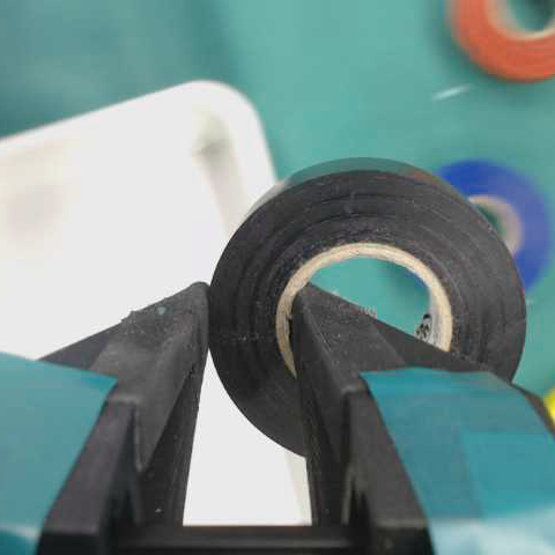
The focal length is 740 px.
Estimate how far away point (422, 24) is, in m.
0.39
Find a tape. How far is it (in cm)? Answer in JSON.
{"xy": [510, 52], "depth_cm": 36.6}
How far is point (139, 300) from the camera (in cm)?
43.3
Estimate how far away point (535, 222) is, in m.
0.37
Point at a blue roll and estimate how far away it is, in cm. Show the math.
Pixel: (495, 187)
Edge pixels: (472, 160), (548, 261)
Size in the image = √((548 − 472)² + (261 − 160)²) = 126 px
Actual size ≈ 6.4 cm
Depth = focal length × actual size / size in the image = 740 × 6.4 / 126 = 37.6 cm
